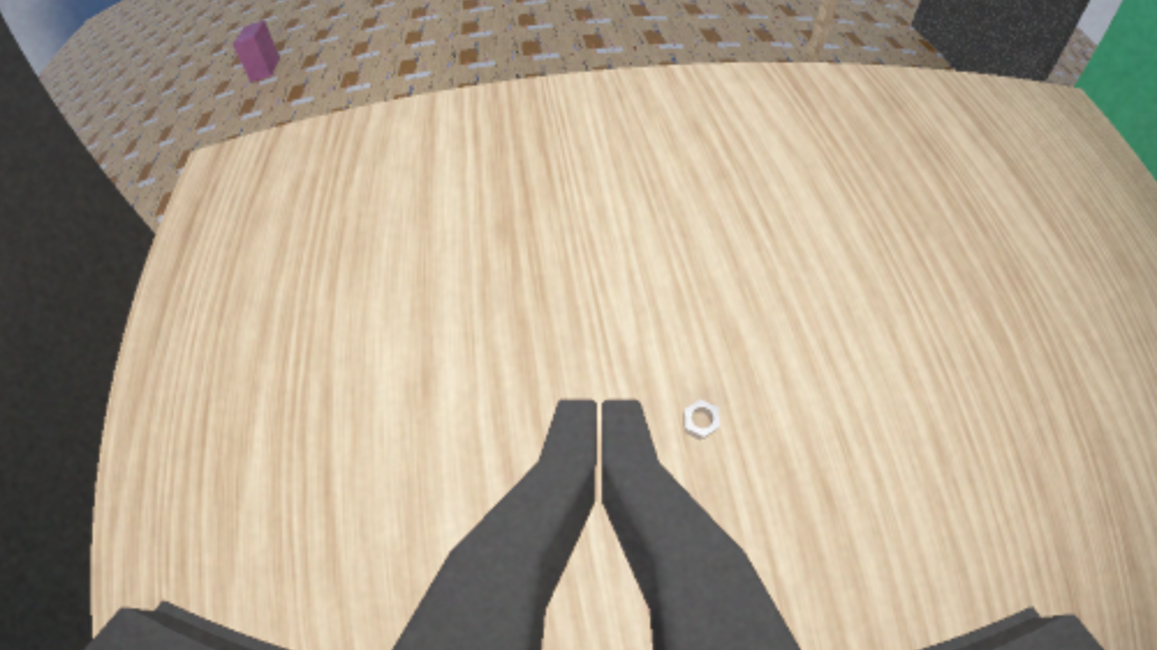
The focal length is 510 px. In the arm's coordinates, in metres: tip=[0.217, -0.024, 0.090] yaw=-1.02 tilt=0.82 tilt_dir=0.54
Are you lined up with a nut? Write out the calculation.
Nut: pixel (704, 410)
Where the gripper would land if lowered straight down: (597, 491)
Error right in the picture ≈ 0.051 m
Error up in the picture ≈ 0.038 m
Picture right, in the arm's axes = (cos(yaw), sin(yaw)) = (cos(-1.02), sin(-1.02)) = (0.523, -0.852)
Picture up, in the arm's axes = (-sin(yaw), cos(yaw)) = (0.852, 0.523)
Move = error right × picture right + error up × picture up = 0.051 × (0.523, -0.852) + 0.038 × (0.852, 0.523) = (0.059, -0.024) m
New position = tip + move = (0.217, -0.024) + (0.059, -0.024) = (0.276, -0.048) m
Length of the move = √(0.059² + (-0.024)²) = 0.064 m
Lined up (within 0.02 m)? 0.064 ≥ 0.02, so no
